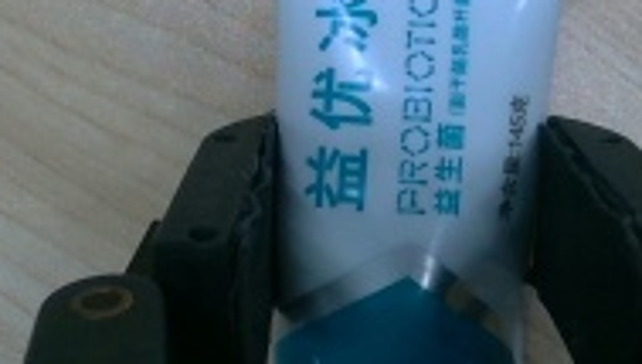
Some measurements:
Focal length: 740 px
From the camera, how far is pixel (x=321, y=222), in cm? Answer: About 8.8 centimeters from the camera.
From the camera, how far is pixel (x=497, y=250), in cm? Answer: About 8.7 centimeters from the camera.
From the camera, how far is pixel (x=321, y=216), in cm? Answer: About 8.8 centimeters from the camera.
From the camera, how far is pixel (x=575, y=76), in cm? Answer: About 10.9 centimeters from the camera.
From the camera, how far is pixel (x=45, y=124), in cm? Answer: About 11.5 centimeters from the camera.
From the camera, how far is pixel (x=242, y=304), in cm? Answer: About 7.4 centimeters from the camera.
